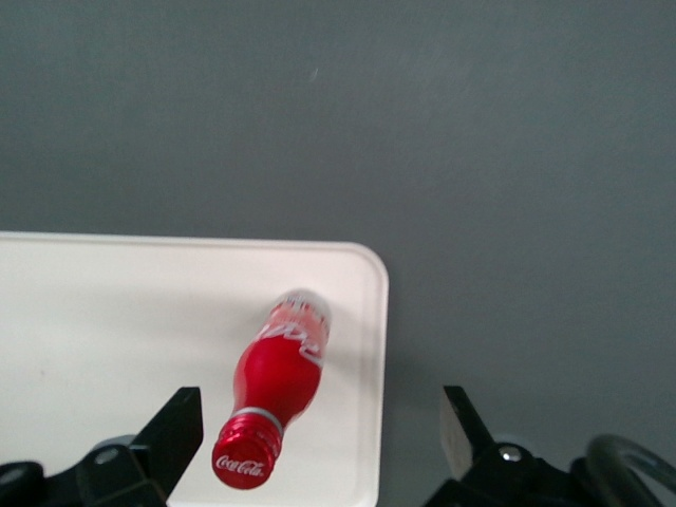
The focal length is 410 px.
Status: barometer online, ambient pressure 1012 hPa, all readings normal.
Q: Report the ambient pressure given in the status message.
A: 1012 hPa
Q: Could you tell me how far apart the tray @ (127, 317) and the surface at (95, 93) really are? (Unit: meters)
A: 0.184 m
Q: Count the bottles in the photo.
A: There is one bottle.
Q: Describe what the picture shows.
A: A red Coca-Cola bottle lies on a white tray on a plain grey surface, with black gripper fingers at the bottom edge.
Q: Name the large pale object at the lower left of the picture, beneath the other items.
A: A white tray
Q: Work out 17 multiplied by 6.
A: 102
